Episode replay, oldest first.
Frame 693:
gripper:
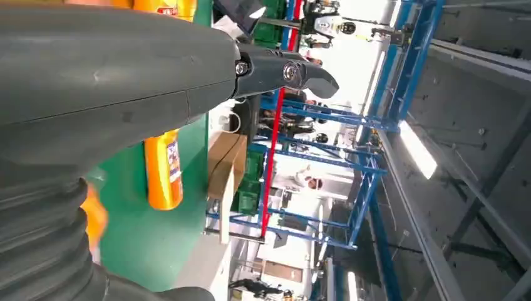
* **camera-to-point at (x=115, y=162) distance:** 50.5 cm
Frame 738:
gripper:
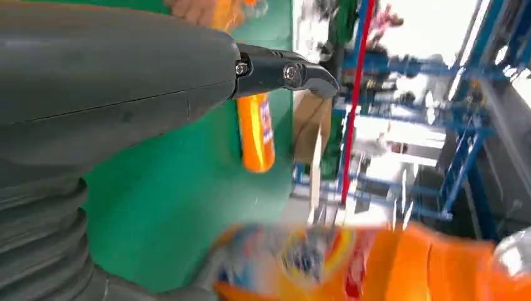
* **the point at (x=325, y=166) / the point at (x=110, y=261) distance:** 296.2 cm
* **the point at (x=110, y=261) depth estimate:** 34.8 cm
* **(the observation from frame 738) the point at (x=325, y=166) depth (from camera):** 318.2 cm
